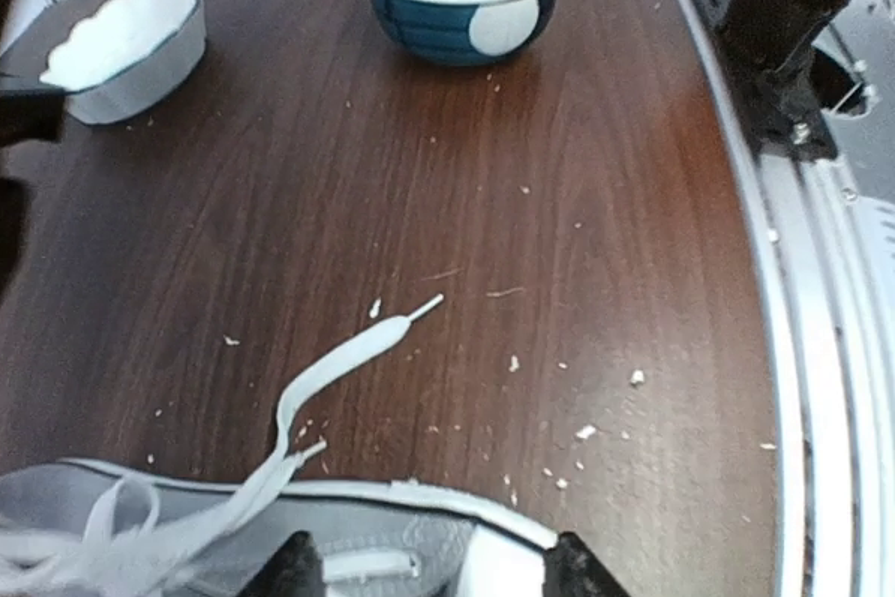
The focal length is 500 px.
Operator: Tell me the sideways distance I'd have to cover to line up with the blue bowl at (x=472, y=15).
Robot: 1.9 centimetres to the right.
Operator: Is the white scalloped bowl at (x=131, y=50) on the gripper's right or left side?
Robot: Left.
Operator: Distance the end effector must still advance to come level with the blue bowl at (x=472, y=15)?
Robot: Approx. 20.2 centimetres.
Operator: Along the tool's up/down axis, how far is the blue bowl at (x=472, y=15) from the gripper's pointing line?
Robot: 12.2 centimetres up.
